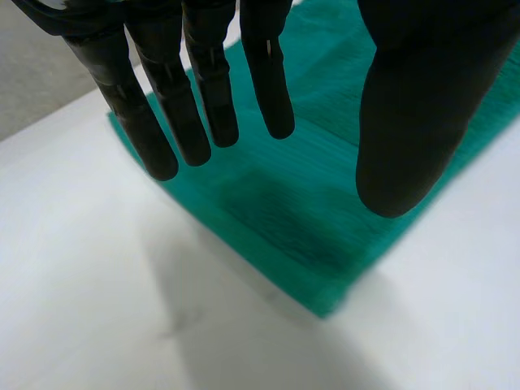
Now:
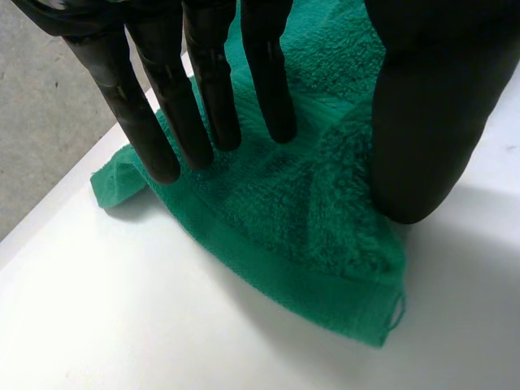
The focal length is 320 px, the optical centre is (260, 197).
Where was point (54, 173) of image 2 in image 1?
[63, 96]
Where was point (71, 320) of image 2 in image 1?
[86, 210]
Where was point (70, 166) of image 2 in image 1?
[79, 95]
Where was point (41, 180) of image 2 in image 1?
[50, 99]
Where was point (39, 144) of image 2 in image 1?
[58, 67]
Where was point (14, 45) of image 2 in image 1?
out of view
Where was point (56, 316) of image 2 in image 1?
[72, 206]
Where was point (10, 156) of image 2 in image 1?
[29, 69]
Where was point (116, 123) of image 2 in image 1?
hidden
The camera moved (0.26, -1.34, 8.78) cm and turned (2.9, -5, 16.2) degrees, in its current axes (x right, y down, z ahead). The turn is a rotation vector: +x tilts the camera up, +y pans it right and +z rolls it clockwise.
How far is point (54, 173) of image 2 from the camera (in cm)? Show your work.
Match in image 1: (63, 96)
Lens distortion: small
Without the rotation = (63, 96) rotated by (-2.9, 5, -16.2) degrees = (85, 169)
Disparity in x = 85 − 54 = 31 px
Pixels from centre = 85 − 260 = -175 px
Depth = (focal length × move right − pixels from centre × move ahead) ÷ disparity = (320 × 0.26 − (-175) × 8.78) ÷ 31 = (83.2 − (-1536.5)) ÷ 31 = 1619.7 ÷ 31 = 52.2 cm
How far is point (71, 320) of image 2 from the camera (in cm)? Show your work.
Match in image 1: (86, 210)
Lens distortion: small
Without the rotation = (86, 210) rotated by (-2.9, 5, -16.2) degrees = (131, 268)
Disparity in x = 131 − 71 = 60 px
Pixels from centre = 131 − 260 = -129 px
Depth = (focal length × move right − pixels from centre × move ahead) ÷ disparity = (320 × 0.26 − (-129) × 8.78) ÷ 60 = (83.2 − (-1132.62)) ÷ 60 = 1215.82 ÷ 60 = 20.3 cm
